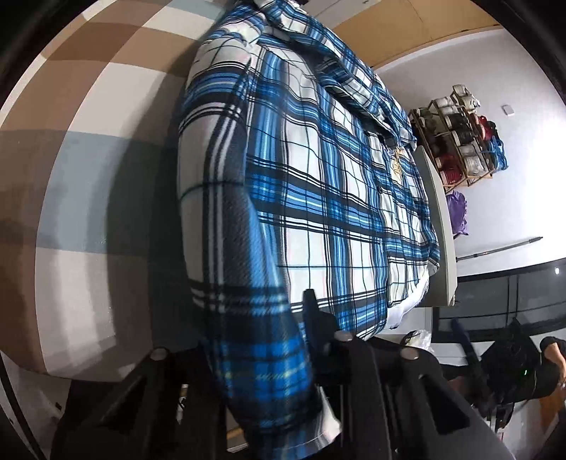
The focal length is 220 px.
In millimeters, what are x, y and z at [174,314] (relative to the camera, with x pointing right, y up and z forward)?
(-49, -33, 86)

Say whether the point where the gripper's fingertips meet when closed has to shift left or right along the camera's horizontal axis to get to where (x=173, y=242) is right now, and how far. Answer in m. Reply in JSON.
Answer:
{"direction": "left", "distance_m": 0.049}

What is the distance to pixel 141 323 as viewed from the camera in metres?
0.075

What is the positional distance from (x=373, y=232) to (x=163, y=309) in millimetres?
194

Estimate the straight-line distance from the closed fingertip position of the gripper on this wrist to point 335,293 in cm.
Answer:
4.3

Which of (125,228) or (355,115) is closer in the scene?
(125,228)

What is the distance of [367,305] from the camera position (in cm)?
18.0

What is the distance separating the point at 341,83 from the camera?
0.208 m

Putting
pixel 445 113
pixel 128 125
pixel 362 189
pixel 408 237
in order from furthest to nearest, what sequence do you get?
pixel 445 113 > pixel 408 237 > pixel 362 189 > pixel 128 125

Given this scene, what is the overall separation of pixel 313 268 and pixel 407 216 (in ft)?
0.837

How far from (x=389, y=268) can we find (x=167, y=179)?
22.6cm

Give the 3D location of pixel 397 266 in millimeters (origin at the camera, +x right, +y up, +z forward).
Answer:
(139, -31, 239)

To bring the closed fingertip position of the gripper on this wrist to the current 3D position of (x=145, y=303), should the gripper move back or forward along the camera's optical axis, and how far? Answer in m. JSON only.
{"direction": "back", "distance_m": 0.053}

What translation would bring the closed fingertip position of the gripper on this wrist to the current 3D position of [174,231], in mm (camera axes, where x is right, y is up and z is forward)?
(-49, 39, -40)

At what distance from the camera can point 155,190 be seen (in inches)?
3.37

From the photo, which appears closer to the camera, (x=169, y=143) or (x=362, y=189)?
(x=169, y=143)

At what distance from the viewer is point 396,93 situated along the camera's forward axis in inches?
57.39

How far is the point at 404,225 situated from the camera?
11.64 inches

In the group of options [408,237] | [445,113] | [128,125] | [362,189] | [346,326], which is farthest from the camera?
[445,113]

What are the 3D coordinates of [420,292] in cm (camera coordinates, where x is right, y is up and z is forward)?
(23.3, -8.7, 31.1)

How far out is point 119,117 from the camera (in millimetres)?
71

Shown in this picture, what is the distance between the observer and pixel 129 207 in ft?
0.253

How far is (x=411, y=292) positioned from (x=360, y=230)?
6.58 inches

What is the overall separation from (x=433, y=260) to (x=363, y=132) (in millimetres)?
292

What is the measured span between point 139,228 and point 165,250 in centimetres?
1.5

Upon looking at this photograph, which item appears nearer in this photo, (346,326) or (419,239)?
(346,326)

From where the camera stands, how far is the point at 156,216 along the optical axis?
0.085 m
